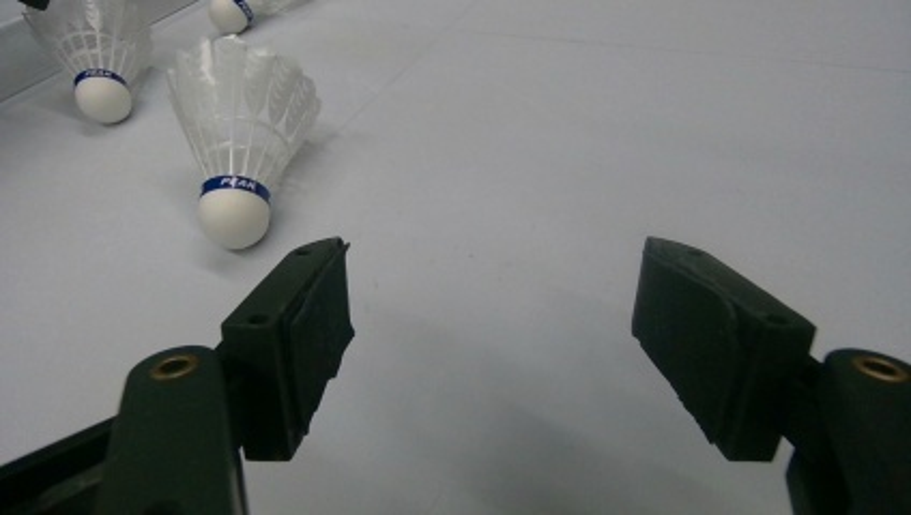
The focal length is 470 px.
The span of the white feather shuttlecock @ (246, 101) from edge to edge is 5.1 cm.
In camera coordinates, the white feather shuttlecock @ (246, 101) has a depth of 18.2 cm.
